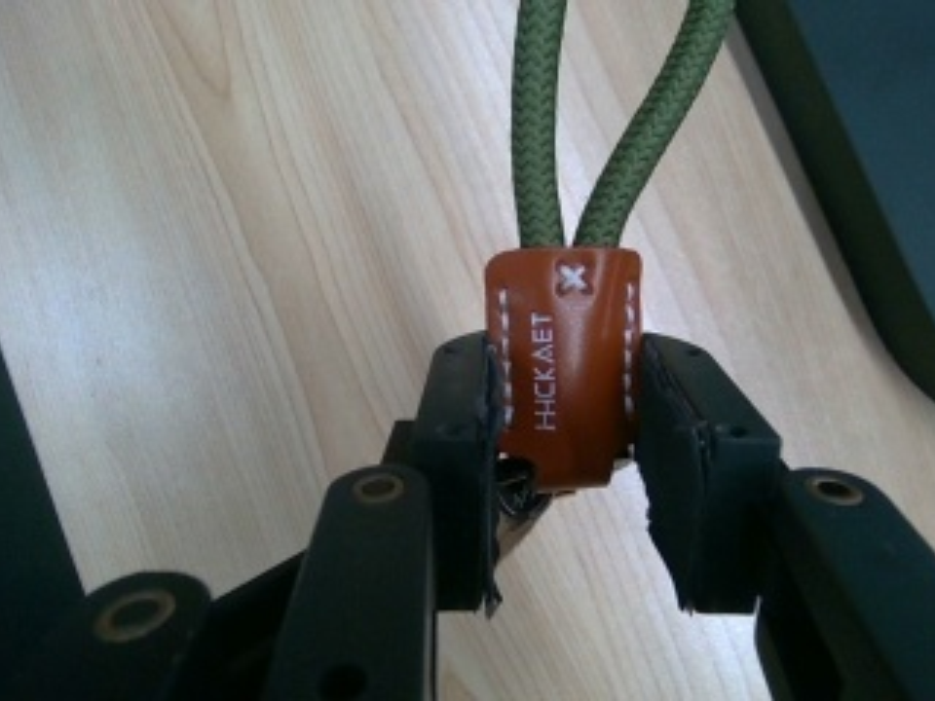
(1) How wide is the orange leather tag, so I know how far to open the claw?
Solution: Roughly 2.0 cm.
